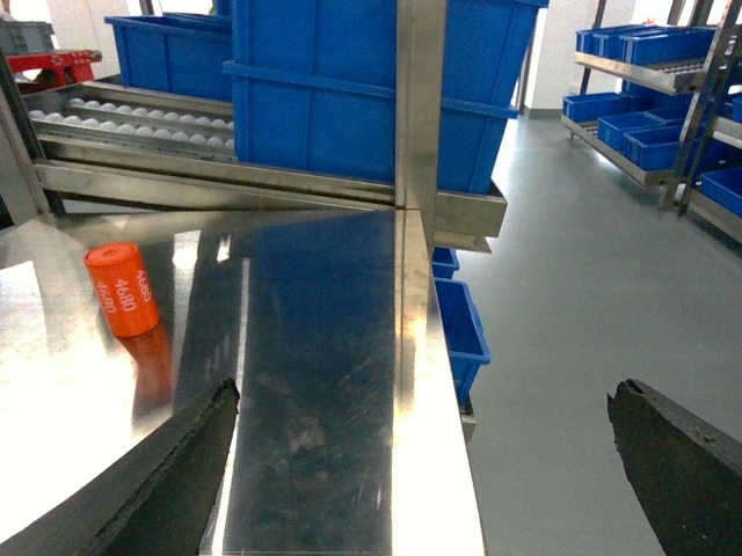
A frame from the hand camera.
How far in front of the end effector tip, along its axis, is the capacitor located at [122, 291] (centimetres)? 28.6 cm
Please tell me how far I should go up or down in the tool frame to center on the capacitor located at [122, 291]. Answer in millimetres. down by 146 mm
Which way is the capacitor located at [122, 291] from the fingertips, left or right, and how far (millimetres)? left by 250 mm
